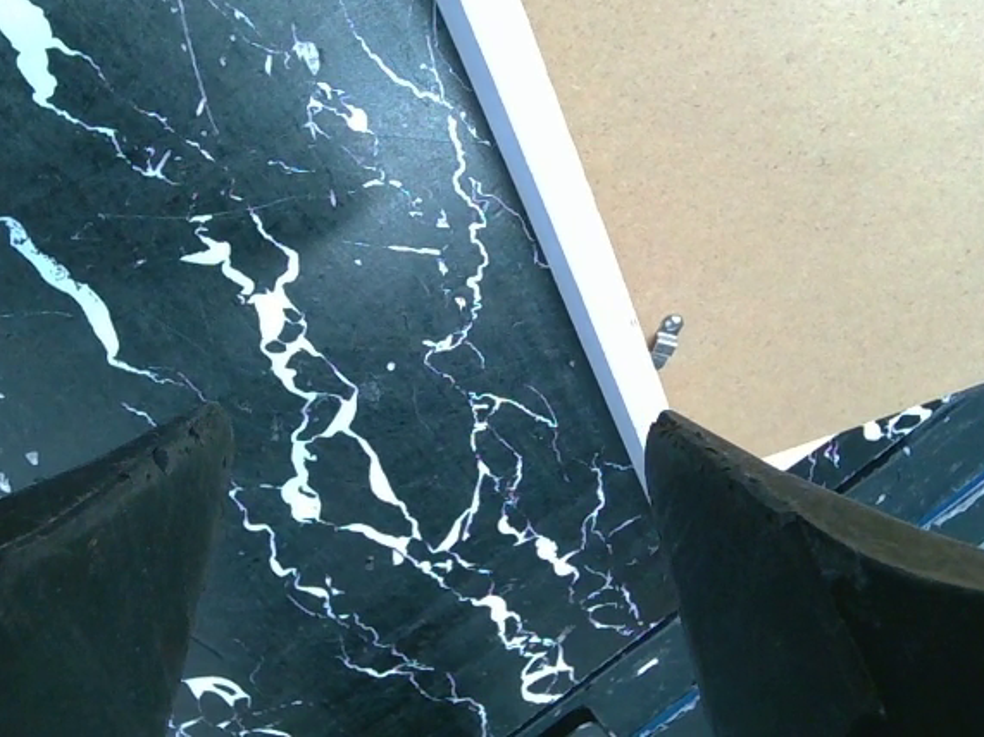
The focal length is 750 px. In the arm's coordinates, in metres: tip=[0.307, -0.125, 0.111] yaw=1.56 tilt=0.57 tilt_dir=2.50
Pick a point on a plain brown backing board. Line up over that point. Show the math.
Plain brown backing board: pixel (874, 92)
Spot straight below the gripper: (331, 269)
Offset right in the image ≈ 0.198 m
Offset up in the image ≈ 0.046 m
Image right, in the arm's axes = (cos(yaw), sin(yaw)) = (cos(1.56), sin(1.56)) = (0.011, 1.000)
Image up, in the arm's axes = (-sin(yaw), cos(yaw)) = (-1.000, 0.011)
Move = offset right * image right + offset up * image up = 0.198 * (0.011, 1.000) + 0.046 * (-1.000, 0.011) = (-0.044, 0.199) m
Target = tip + move = (0.307, -0.125) + (-0.044, 0.199) = (0.263, 0.074) m
Distance to move = sqrt((-0.044)^2 + 0.199^2) = 0.204 m
Lined up before the move (within 0.02 m)? 0.204 >= 0.02, so no
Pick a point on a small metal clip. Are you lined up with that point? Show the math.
Small metal clip: pixel (667, 336)
Spot straight below the gripper: (331, 269)
Offset right in the image ≈ 0.120 m
Offset up in the image ≈ -0.038 m
Image right, in the arm's axes = (cos(yaw), sin(yaw)) = (cos(1.56), sin(1.56)) = (0.011, 1.000)
Image up, in the arm's axes = (-sin(yaw), cos(yaw)) = (-1.000, 0.011)
Move = offset right * image right + offset up * image up = 0.120 * (0.011, 1.000) + (-0.038) * (-1.000, 0.011) = (0.039, 0.120) m
Target = tip + move = (0.307, -0.125) + (0.039, 0.120) = (0.346, -0.005) m
Distance to move = sqrt(0.039^2 + 0.120^2) = 0.126 m
Lined up (within 0.02 m)? 0.126 >= 0.02, so no
